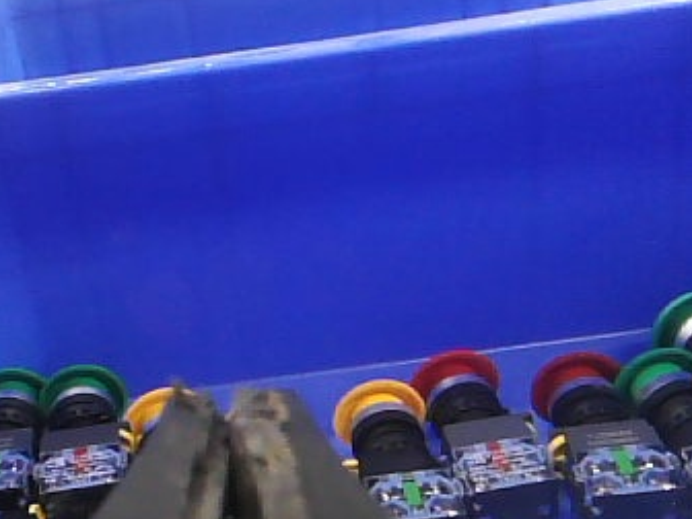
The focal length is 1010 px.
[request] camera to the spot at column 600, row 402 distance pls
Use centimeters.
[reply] 41 cm.
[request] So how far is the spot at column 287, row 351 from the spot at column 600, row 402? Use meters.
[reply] I'd say 0.14 m.
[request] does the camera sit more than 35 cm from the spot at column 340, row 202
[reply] Yes
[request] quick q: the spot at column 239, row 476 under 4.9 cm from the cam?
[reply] No
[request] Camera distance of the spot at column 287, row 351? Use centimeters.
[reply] Somewhere near 48 cm.
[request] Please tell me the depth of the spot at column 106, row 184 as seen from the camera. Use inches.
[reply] It's 17 in away.
